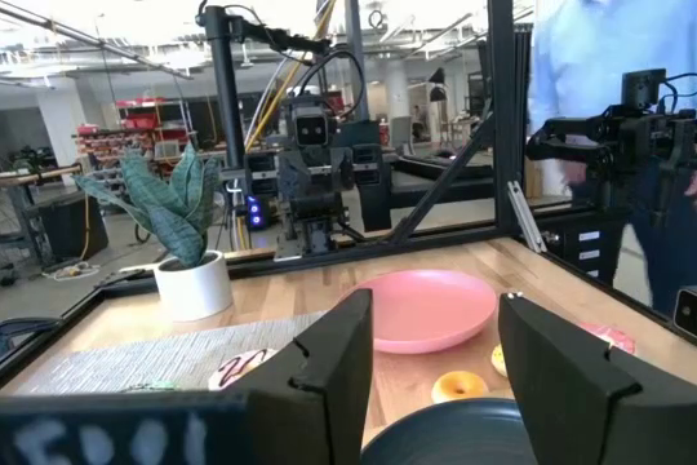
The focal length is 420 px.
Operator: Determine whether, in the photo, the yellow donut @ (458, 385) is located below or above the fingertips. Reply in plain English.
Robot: The yellow donut @ (458, 385) appears below the fingertips in the photo.
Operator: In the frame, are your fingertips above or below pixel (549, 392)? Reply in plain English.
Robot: In the frame, the fingertips are above pixel (549, 392).
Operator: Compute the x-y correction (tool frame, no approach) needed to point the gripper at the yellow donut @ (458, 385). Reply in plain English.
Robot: Adjust 3.7 centimetres to the right and 19.2 centimetres down.
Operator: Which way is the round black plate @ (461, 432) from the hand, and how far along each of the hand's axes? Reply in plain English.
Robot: Shift 3.1 centimetres to the right, 17.9 centimetres down and 13.8 centimetres forward.
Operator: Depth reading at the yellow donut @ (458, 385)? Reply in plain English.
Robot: I'd say 36.6 centimetres.
